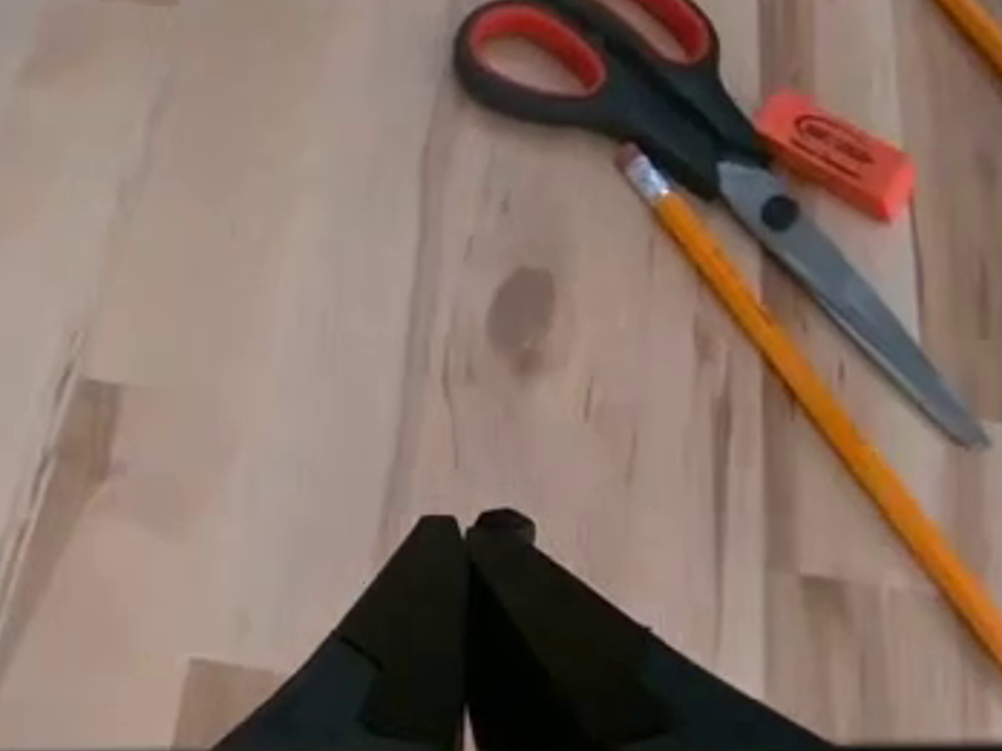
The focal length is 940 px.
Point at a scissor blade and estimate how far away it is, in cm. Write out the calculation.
Location: (804, 248)
Opposite edges: (728, 165), (977, 448)
Apparent size = sqrt((977 - 728)^2 + (448 - 165)^2) = 377 px
Physical size ≈ 9.8 cm
Distance = focal length * physical size / apparent size = 940 * 9.8 / 377 = 24.4 cm
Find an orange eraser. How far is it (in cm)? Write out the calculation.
Location: (830, 153)
Opposite edges: (759, 112), (909, 197)
Apparent size = sqrt((909 - 759)^2 + (197 - 112)^2) = 172 px
Physical size ≈ 4.8 cm
Distance = focal length * physical size / apparent size = 940 * 4.8 / 172 = 26.2 cm
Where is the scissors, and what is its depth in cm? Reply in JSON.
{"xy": [649, 99], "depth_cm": 26.9}
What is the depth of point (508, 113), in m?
0.272
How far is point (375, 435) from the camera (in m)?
0.233
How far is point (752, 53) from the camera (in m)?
0.286
